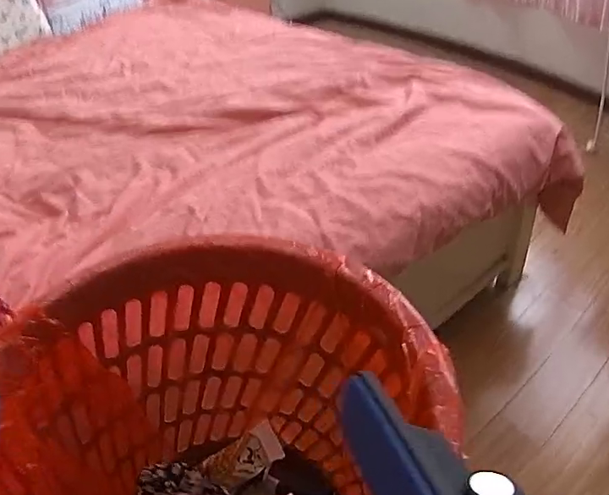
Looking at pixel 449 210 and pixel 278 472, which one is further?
pixel 449 210

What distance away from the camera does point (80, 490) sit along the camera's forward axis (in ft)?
1.04

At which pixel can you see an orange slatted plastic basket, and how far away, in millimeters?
[216,337], 389 millimeters

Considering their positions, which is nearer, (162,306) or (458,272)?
(162,306)

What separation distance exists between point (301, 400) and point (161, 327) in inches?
4.95

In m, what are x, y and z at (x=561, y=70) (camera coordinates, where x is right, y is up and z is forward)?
(1.185, 0.752, 2.033)

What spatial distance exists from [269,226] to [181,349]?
0.34 m

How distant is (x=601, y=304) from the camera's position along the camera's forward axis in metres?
1.17

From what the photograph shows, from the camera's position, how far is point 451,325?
1152mm

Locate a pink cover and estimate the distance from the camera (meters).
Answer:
(216, 132), 0.978 meters

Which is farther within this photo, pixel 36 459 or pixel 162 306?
pixel 162 306

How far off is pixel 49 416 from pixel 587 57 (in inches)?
91.14

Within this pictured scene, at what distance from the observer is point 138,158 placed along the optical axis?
929 millimetres

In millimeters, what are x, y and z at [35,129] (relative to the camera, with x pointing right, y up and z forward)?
(-640, 292, 1121)

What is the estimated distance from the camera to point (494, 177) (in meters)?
0.86

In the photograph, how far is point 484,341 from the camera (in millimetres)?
1117

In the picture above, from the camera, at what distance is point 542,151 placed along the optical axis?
95.2 cm

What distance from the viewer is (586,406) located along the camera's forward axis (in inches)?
37.76

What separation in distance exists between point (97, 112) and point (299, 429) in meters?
0.98
